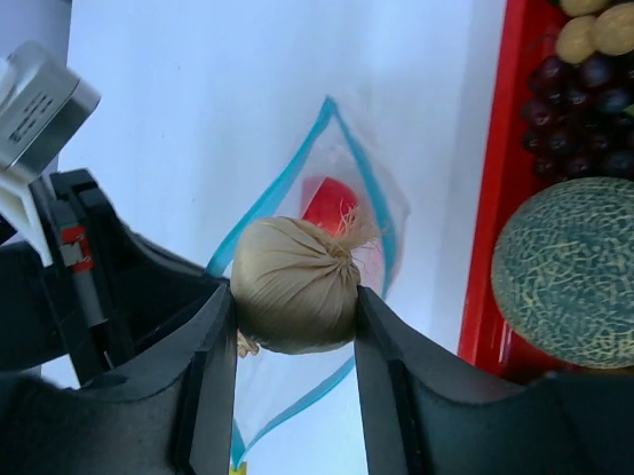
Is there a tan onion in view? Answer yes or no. yes
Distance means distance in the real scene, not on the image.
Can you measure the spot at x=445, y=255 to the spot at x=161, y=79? About 44.6 cm apart.
